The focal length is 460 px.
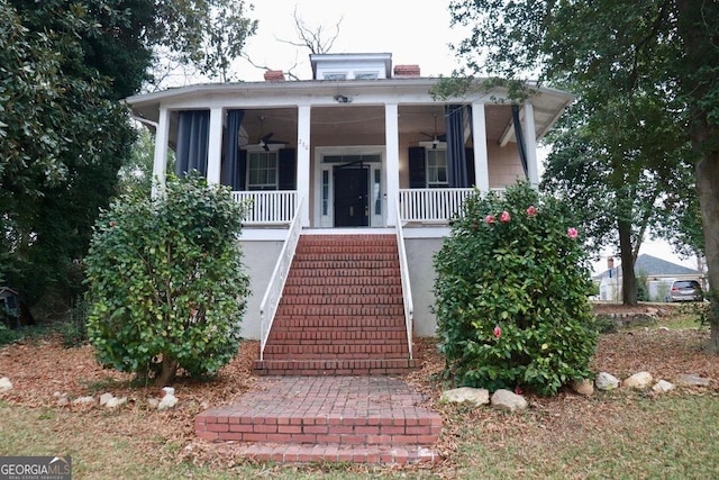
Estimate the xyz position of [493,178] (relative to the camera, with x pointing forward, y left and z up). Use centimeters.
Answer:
(1160, -339, 156)

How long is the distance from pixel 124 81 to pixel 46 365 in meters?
7.62

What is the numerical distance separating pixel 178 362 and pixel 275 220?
4.69m

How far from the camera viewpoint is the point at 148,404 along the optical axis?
169 inches

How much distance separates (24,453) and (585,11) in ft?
25.0

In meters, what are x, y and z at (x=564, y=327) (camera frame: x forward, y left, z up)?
(4.32, -1.93, -0.83)

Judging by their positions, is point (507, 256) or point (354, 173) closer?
point (507, 256)

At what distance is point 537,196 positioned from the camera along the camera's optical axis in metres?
4.81

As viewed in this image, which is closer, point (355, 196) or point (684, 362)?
point (684, 362)

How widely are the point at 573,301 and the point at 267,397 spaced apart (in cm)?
314

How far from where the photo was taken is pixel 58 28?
29.0 ft

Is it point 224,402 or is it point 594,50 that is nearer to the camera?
point 224,402

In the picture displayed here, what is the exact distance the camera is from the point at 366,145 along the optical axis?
11.8 m

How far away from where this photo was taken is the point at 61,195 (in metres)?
10.4

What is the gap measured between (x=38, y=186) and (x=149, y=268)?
6.54m

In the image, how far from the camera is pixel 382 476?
124 inches

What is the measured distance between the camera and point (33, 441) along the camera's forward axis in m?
3.59

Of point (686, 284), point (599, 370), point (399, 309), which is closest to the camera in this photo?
point (599, 370)

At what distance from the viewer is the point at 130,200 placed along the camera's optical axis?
4.82 metres

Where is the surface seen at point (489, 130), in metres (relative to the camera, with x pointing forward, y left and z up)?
(11.28, -3.19, 2.68)

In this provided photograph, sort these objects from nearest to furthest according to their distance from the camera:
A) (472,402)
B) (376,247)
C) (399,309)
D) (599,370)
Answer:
1. (472,402)
2. (599,370)
3. (399,309)
4. (376,247)

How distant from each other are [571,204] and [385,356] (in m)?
2.88

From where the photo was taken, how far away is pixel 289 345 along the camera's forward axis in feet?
20.0
